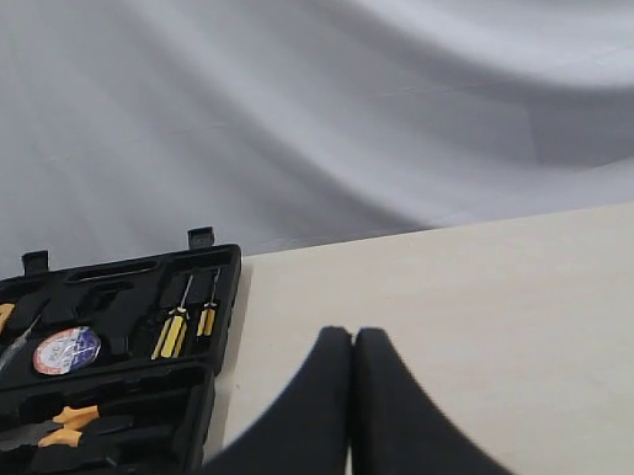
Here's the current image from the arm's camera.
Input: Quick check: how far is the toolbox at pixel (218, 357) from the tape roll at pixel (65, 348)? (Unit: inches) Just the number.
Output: 5.3
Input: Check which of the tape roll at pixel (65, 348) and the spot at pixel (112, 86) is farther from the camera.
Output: spot at pixel (112, 86)
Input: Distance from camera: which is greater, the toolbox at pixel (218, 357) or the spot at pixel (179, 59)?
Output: spot at pixel (179, 59)
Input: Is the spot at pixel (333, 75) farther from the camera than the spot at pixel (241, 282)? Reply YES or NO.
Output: YES
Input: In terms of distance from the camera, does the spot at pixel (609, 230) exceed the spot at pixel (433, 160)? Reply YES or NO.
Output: NO
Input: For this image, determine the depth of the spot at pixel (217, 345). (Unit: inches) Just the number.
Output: 20.4
